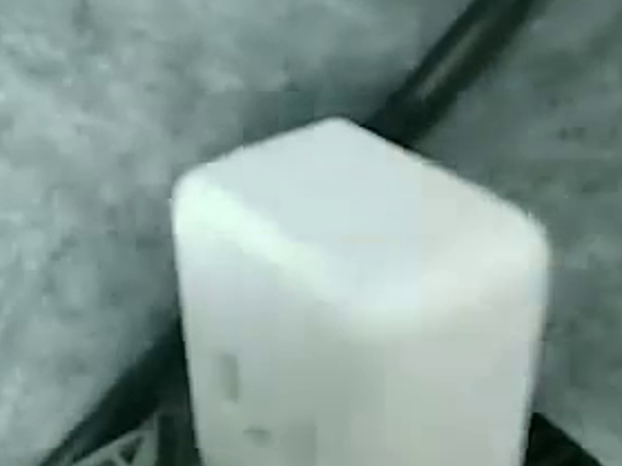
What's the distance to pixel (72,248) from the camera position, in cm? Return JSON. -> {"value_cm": 10.9}
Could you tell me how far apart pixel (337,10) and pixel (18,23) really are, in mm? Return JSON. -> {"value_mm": 32}
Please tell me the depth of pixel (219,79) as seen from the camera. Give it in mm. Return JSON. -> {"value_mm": 104}
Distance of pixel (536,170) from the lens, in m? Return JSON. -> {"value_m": 0.111}
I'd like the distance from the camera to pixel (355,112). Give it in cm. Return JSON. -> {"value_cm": 10.6}
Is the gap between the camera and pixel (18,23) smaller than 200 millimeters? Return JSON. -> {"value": true}
